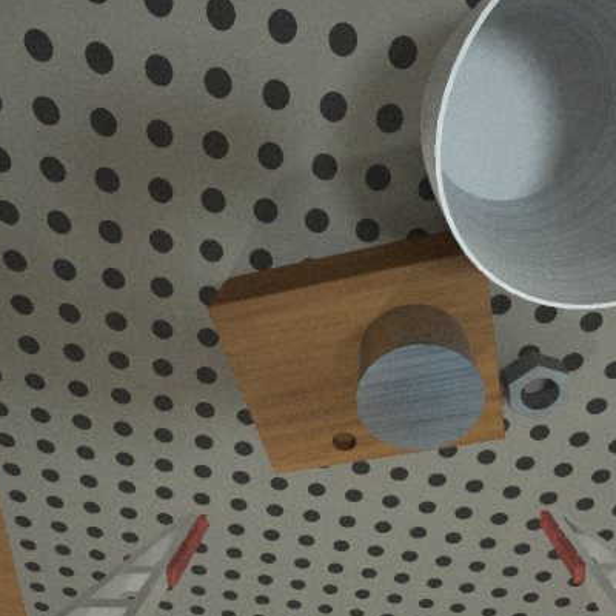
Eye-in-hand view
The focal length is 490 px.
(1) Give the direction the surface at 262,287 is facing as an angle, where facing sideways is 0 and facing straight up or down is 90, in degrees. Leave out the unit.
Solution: 0
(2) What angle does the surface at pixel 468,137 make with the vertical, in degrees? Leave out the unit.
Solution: 90
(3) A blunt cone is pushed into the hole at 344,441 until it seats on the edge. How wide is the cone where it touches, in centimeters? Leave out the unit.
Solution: 1
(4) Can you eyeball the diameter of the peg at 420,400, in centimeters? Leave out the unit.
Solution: 4
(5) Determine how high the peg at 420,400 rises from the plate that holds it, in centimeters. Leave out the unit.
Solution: 3
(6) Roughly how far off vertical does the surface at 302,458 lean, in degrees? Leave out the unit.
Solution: 90
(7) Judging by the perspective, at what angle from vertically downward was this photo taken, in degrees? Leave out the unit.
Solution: 25
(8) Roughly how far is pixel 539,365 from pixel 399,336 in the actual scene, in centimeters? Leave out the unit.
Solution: 8
